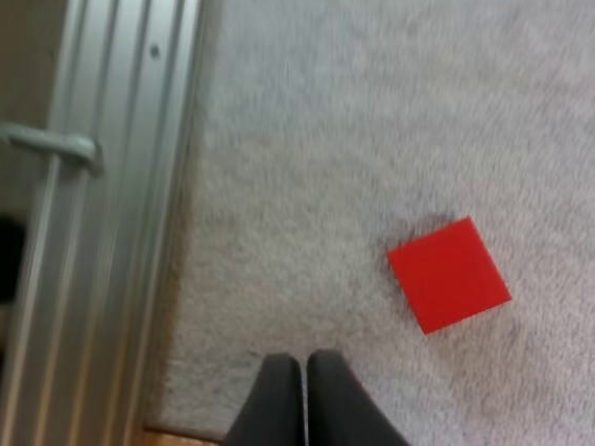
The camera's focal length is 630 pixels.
I'm about to grab the small red cube. How wide is it?
4.0 cm
How far away from the viewer does the small red cube sit?
27.3 cm
